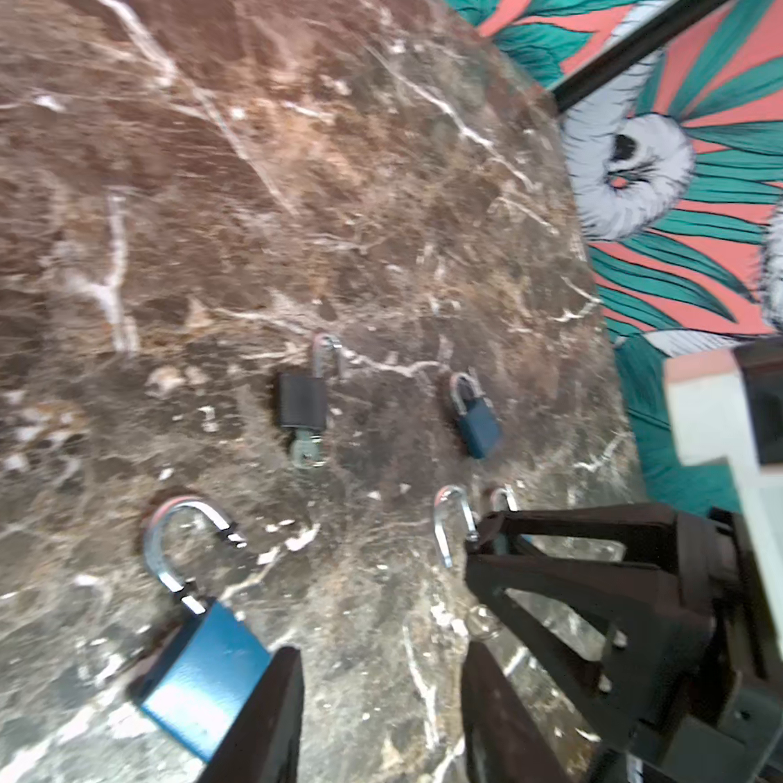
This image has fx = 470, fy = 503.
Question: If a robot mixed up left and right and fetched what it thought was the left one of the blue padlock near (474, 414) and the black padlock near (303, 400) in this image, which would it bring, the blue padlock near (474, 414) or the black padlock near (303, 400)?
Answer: the blue padlock

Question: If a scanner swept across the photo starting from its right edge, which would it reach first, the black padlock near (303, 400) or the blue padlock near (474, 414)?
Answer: the blue padlock

